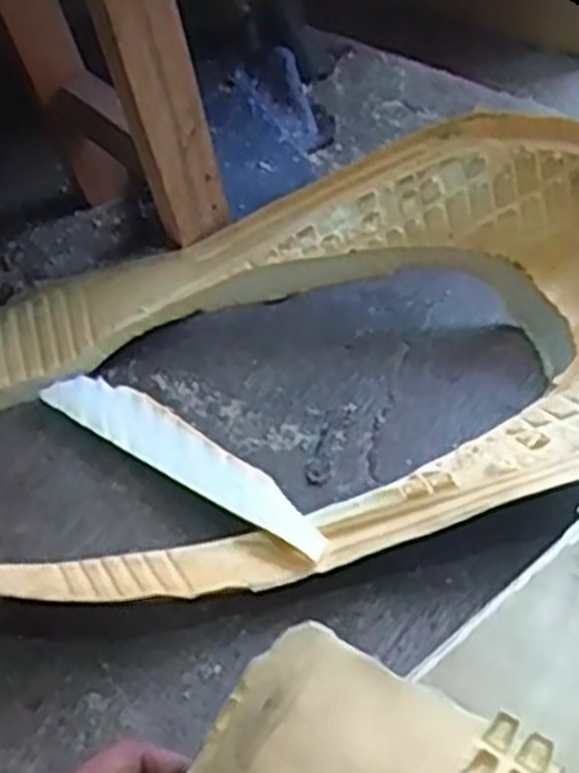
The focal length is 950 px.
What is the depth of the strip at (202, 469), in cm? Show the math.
Endpoints: (60, 381), (326, 540)
Real span ≈ 24.4 cm
Span in the image = sqrt((326 - 60)^2 + (540 - 381)^2) = 310 px
Depth = focal length * real span / span in the image = 950 * 24.4 / 310 = 74.8 cm
